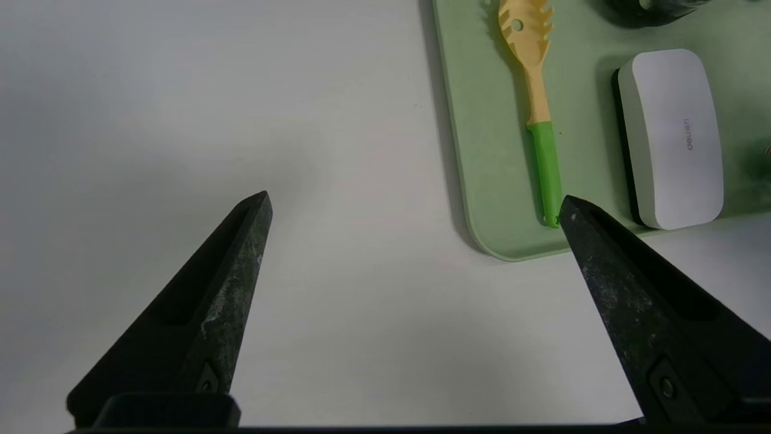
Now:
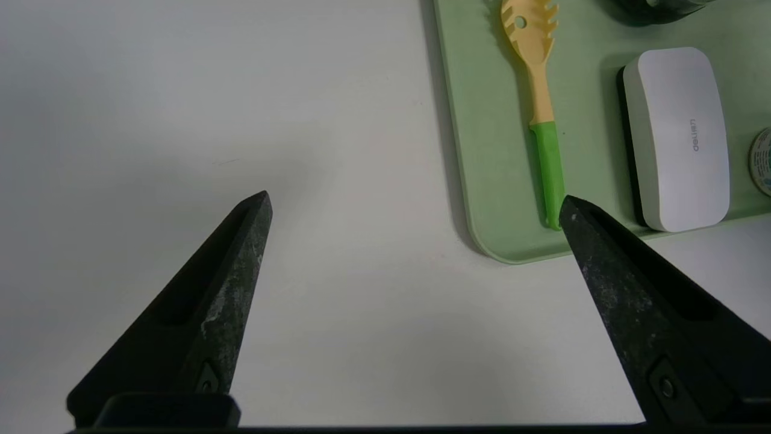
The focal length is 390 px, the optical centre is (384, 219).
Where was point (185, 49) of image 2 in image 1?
[189, 52]
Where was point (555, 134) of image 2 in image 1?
[551, 134]
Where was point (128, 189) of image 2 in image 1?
[134, 188]
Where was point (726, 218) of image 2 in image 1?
[721, 216]
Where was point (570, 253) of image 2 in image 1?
[568, 251]
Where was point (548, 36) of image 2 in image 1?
[544, 38]
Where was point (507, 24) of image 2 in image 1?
[504, 27]
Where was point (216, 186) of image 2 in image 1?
[220, 185]
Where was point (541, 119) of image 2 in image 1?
[537, 119]
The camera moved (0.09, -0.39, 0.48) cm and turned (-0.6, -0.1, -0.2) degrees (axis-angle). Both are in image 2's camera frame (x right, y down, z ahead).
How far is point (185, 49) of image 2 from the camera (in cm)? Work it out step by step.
In image 1: (189, 52)
Lens distortion: small
With the camera's turn undone = (189, 52) rotated by (0.6, 0.1, 0.2) degrees = (190, 47)
Shift in x = 190 - 185 = 5 px, too small to triangulate
Estimated depth ≈ 23.9 cm
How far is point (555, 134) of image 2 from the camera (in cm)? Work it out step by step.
In image 1: (551, 134)
Lens distortion: small
With the camera's turn undone = (551, 134) rotated by (0.6, 0.1, 0.2) degrees = (553, 130)
Shift in y = 130 - 134 = -4 px, too small to triangulate
Estimated depth ≈ 26.8 cm
